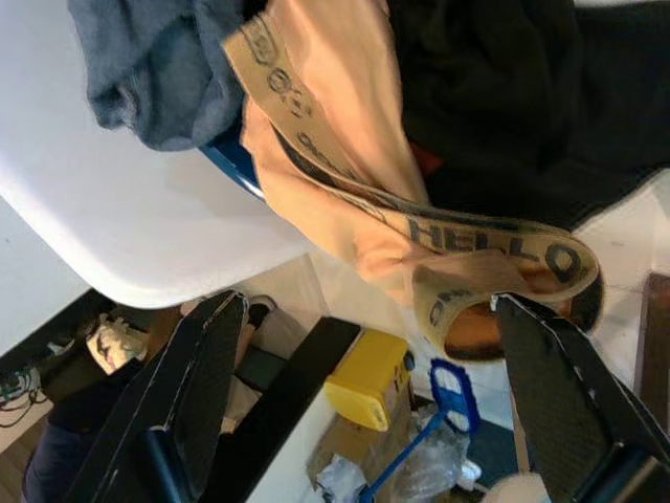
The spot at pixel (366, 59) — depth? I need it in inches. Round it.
8 inches
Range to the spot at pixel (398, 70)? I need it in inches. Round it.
8 inches
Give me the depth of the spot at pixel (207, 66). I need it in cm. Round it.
27 centimetres
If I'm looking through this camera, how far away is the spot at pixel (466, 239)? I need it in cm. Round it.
21 centimetres
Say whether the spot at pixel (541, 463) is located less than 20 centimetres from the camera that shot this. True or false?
True
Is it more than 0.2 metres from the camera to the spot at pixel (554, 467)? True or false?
False
